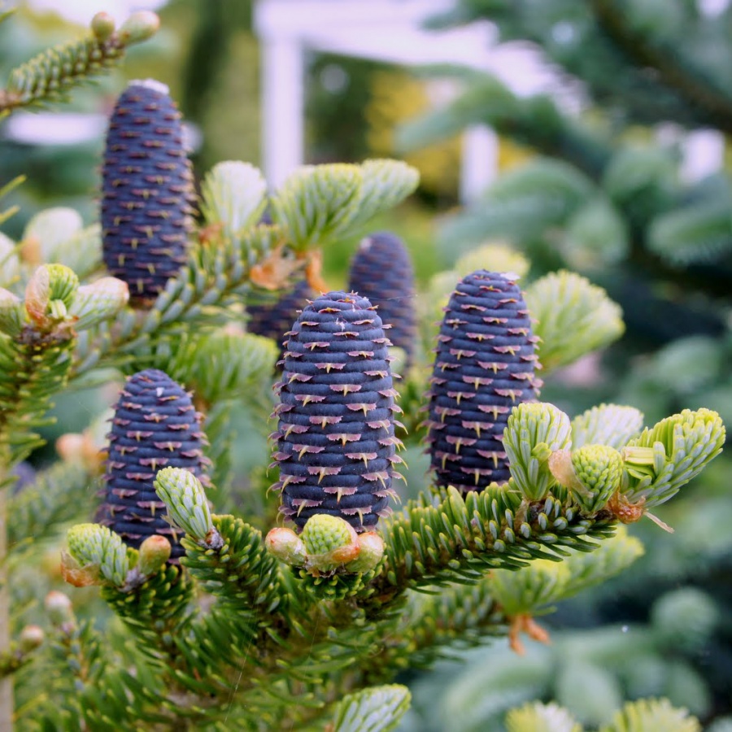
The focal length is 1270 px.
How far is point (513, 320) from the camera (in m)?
0.339
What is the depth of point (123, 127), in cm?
38.9
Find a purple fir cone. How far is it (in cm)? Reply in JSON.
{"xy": [336, 414], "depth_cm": 29.9}
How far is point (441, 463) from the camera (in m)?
0.346
